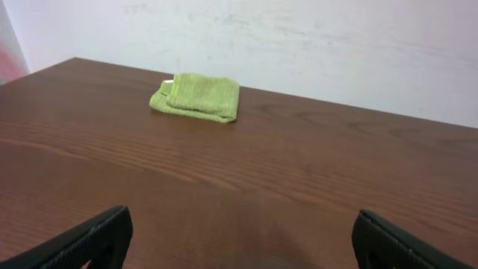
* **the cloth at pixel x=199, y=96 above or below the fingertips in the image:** above
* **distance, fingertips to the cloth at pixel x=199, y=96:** 408 millimetres
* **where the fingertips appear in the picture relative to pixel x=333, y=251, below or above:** above
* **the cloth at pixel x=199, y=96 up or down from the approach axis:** down
